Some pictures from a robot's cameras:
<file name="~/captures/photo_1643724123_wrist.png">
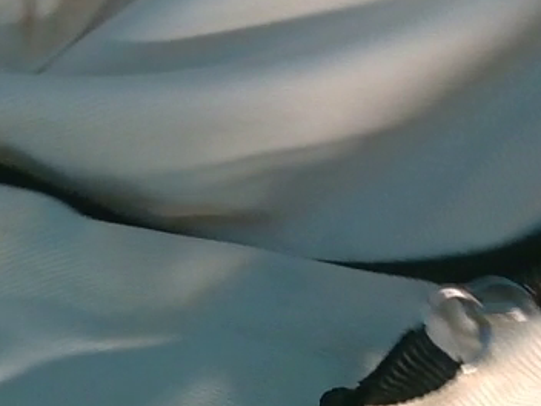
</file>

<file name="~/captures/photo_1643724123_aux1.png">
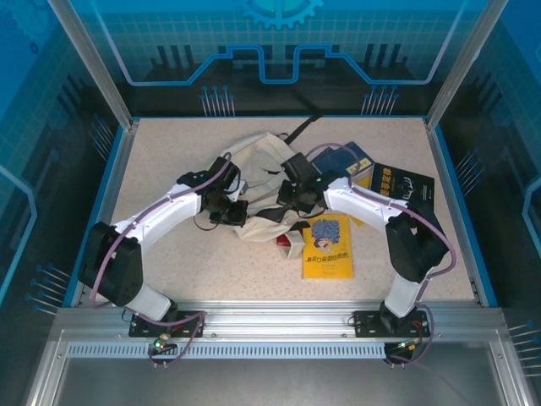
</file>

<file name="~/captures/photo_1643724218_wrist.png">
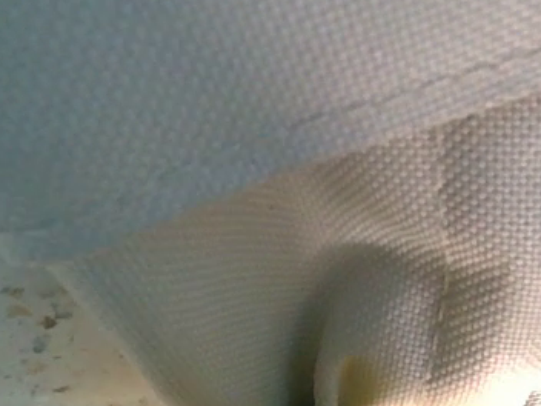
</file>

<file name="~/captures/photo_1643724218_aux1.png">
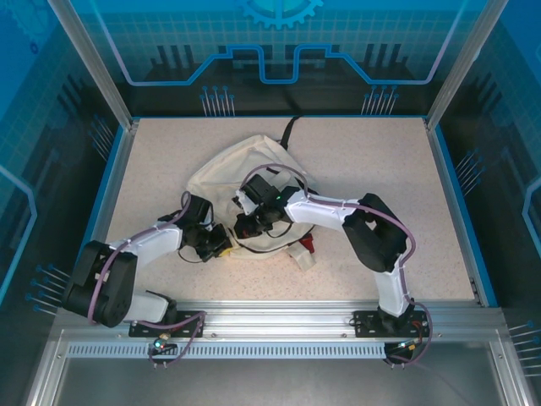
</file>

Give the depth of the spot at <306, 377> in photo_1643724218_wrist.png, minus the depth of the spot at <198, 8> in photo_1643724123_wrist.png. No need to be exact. -4 centimeters.
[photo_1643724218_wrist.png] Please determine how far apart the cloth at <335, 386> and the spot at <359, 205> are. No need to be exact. 3 centimeters.
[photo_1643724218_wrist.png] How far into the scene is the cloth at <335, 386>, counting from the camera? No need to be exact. 8 centimeters.
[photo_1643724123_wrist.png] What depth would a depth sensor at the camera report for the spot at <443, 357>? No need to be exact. 9 centimeters.
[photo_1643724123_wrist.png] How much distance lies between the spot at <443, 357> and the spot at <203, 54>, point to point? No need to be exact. 7 centimeters.
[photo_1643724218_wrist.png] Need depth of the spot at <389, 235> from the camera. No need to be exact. 7 centimeters.
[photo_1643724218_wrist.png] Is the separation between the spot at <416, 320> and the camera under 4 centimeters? Nope.
